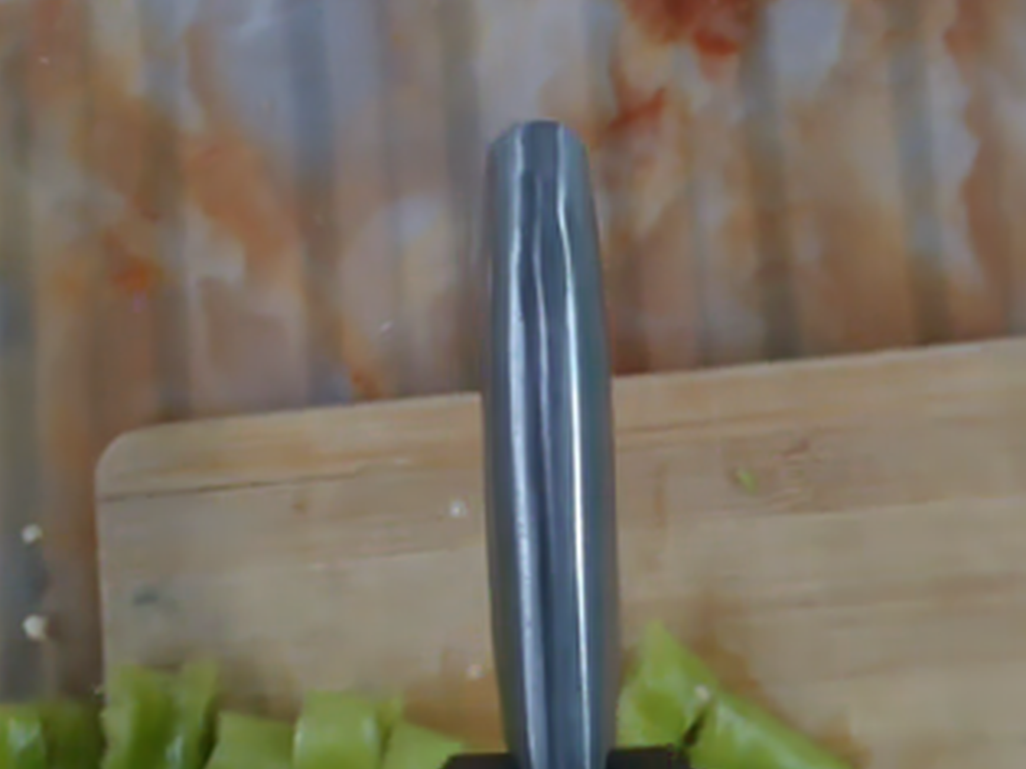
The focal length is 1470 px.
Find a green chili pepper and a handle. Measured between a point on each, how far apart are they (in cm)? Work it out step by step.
Green chili pepper: at (161, 705), depth ~ 34.8 cm
Handle: at (545, 314), depth ~ 15.1 cm
Offset across the image ~ 12.6 cm
Depth offset = 34.8 - 15.1 = 19.7 cm
Straight-line distance = sqrt(offset across the image**2 + depth offset**2) = sqrt(12.6**2 + 19.7**2) = 23.4 cm
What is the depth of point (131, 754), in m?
0.343
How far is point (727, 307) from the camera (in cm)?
39.0
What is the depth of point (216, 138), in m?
0.399
